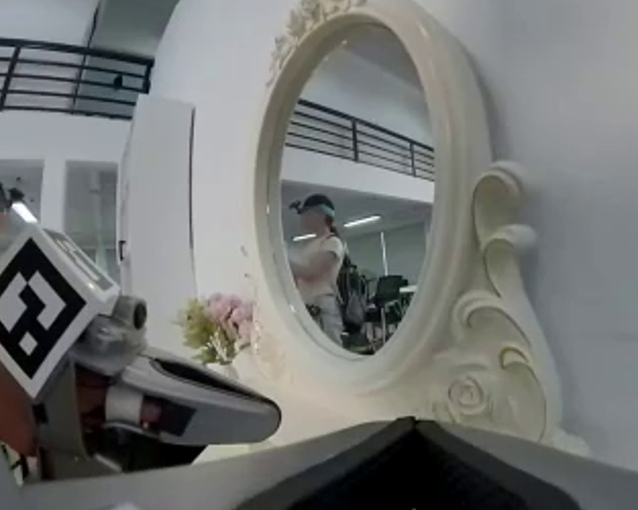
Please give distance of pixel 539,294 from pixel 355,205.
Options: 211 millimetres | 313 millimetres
313 millimetres
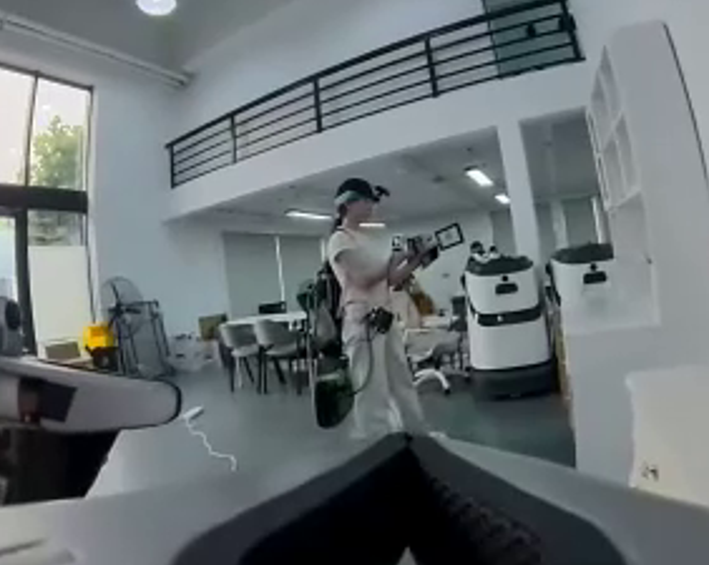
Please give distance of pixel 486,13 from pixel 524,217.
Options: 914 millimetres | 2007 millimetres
2007 millimetres
